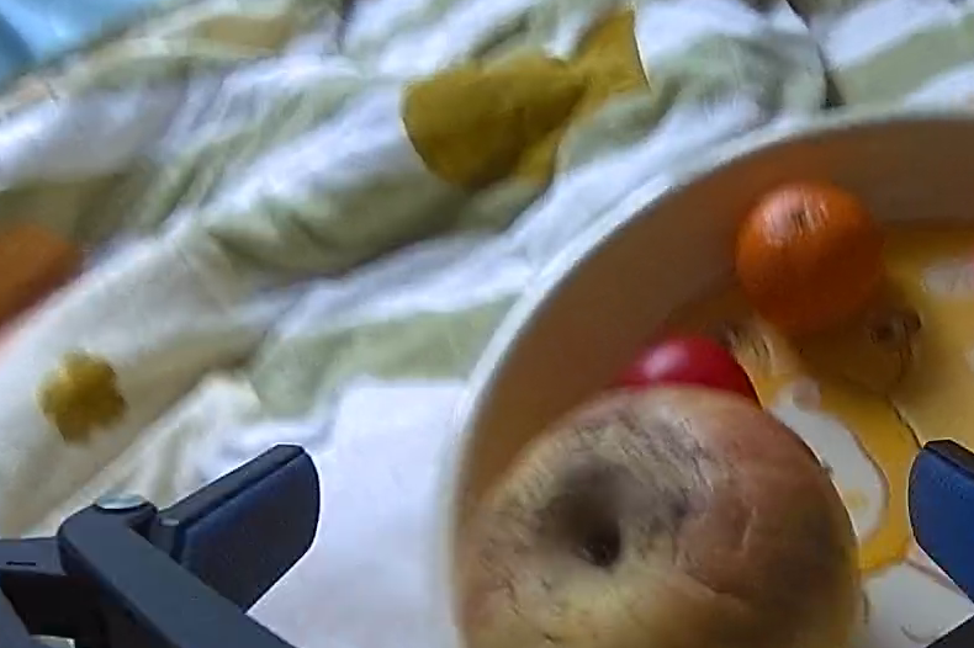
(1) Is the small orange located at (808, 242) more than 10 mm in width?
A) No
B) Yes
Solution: B)
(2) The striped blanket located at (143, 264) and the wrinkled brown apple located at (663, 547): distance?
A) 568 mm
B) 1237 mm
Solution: A)
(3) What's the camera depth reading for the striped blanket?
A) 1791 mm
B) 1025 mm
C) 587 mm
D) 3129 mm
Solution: C)
